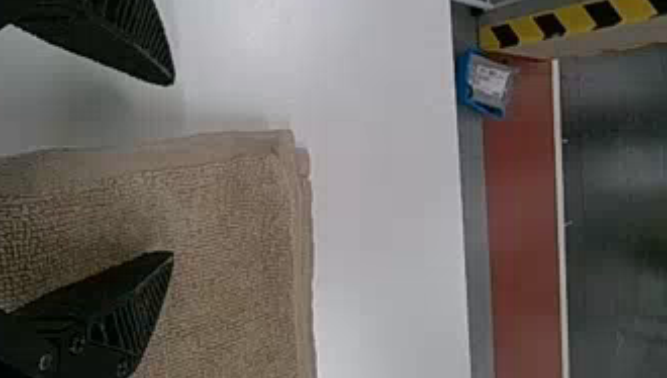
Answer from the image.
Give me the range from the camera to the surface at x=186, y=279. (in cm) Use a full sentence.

The distance from the camera to the surface at x=186, y=279 is 20.9 cm.

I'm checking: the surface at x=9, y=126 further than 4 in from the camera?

yes

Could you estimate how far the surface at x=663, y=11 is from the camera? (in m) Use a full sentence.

The surface at x=663, y=11 is at a depth of 1.456 m.

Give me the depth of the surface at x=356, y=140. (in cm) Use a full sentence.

The camera sees the surface at x=356, y=140 at a depth of 28.9 cm.

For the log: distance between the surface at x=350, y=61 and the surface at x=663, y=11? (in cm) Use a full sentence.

In the real scene, the surface at x=350, y=61 and the surface at x=663, y=11 are separated by 171.0 cm, point to point.

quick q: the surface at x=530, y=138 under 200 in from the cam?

yes

